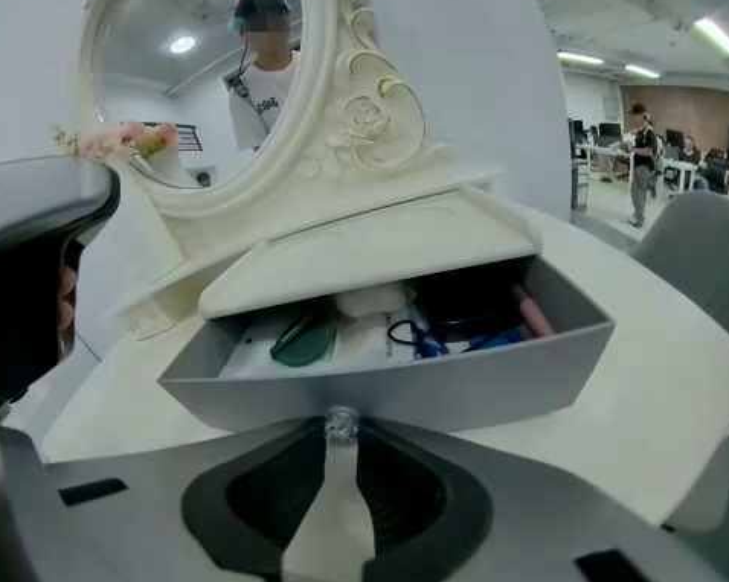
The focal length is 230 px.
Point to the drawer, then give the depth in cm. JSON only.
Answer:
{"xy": [395, 377], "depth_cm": 9.9}

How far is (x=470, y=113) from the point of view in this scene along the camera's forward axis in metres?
0.32

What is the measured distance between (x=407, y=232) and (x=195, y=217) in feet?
1.29

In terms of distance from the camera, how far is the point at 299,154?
32.8cm

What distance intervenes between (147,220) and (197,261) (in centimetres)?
13.5

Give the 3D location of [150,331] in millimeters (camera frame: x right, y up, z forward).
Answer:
(-420, -72, 342)

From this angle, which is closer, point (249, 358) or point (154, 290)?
point (249, 358)

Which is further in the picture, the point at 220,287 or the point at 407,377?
the point at 220,287

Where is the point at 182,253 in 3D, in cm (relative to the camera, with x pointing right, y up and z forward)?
(-34.7, 7.8, 36.6)

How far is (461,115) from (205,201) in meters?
0.46

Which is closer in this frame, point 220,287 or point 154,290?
point 220,287

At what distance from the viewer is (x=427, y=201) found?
236 millimetres

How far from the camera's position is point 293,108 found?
0.28 meters

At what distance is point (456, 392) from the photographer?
4.01 inches

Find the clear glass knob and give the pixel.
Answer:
[340,425]

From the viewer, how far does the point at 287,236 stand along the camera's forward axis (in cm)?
27.4

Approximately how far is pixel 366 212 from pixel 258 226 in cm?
23.6

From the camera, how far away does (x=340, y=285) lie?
13.9 cm

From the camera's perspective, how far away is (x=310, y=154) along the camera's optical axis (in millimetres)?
331
